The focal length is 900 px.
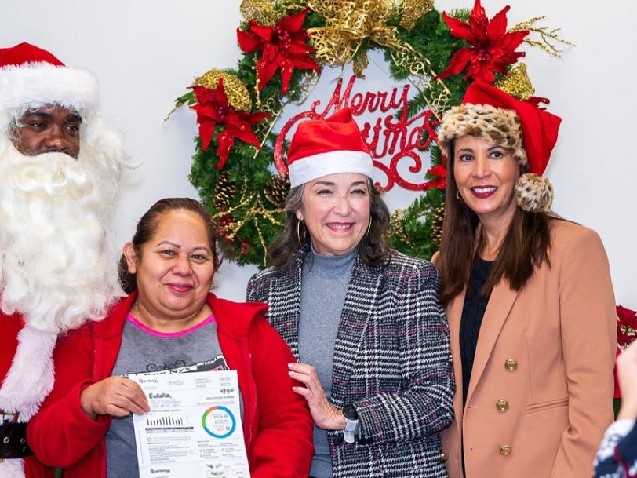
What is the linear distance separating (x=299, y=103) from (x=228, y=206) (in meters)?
0.61

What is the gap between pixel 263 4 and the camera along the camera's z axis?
160 inches

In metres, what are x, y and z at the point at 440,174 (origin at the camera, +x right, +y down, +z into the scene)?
(0.54, -0.29, 4.02)

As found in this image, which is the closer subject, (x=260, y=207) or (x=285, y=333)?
(x=285, y=333)

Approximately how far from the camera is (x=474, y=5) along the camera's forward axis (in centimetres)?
410

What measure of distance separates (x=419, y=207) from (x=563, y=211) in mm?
779

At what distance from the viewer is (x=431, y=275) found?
9.65ft

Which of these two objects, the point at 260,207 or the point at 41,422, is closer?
the point at 41,422

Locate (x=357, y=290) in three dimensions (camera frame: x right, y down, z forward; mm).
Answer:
(125, 165, 2905)

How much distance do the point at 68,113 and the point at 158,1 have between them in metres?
1.60

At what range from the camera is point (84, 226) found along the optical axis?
2911 mm

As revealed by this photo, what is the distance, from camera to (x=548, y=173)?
14.3ft

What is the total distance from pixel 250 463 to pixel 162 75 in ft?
7.67

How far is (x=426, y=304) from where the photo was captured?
287 centimetres

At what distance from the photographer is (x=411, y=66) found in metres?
4.09

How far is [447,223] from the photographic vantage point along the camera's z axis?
3191 millimetres

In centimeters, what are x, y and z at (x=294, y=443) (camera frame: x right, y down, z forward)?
(-7, 59, 261)

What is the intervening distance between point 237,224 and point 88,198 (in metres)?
1.17

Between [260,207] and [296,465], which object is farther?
[260,207]

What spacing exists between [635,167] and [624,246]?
14.8 inches

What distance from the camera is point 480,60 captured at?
3.95 m
